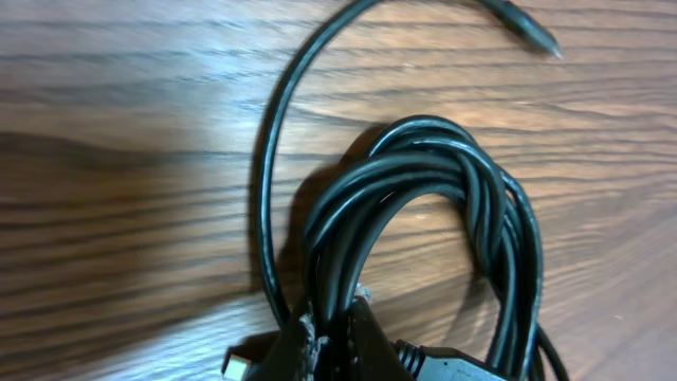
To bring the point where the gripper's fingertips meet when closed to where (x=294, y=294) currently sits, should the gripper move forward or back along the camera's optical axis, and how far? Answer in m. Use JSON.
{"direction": "forward", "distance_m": 0.018}

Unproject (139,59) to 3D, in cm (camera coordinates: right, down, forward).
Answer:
(-5.0, -3.3, 8.5)

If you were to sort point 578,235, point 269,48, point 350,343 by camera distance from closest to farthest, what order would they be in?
point 350,343 < point 269,48 < point 578,235

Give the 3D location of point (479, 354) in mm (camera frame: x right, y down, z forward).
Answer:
(67, 78, 164)

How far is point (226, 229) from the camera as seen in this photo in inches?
3.96

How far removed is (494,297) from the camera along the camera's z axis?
16.4 centimetres

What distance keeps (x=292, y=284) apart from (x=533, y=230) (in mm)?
98

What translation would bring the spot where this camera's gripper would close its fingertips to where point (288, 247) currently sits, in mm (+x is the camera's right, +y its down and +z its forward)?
(-15, -16, 15)

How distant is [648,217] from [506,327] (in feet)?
0.591

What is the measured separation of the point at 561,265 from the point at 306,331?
0.175 metres

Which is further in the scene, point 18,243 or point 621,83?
point 621,83

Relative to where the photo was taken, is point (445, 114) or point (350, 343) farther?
point (445, 114)

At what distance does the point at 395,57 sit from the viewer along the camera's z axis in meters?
0.121

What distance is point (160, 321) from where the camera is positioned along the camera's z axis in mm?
95

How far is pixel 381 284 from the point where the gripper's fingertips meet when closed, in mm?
39

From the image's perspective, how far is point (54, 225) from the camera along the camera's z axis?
81mm

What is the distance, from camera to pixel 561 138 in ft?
0.570

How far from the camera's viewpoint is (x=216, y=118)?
0.313ft

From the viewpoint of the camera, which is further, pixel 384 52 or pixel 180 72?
pixel 384 52

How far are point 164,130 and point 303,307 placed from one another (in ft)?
0.190

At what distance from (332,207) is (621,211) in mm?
212

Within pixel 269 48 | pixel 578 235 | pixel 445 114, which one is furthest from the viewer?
pixel 578 235

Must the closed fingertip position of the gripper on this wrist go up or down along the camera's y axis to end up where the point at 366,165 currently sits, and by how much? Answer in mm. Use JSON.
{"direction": "up", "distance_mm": 41}

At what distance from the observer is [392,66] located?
12.1 cm

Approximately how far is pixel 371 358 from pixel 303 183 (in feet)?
0.201

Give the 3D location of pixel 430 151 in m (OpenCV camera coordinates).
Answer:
(0.031, -0.013, 0.118)

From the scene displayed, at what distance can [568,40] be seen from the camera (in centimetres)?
16.7
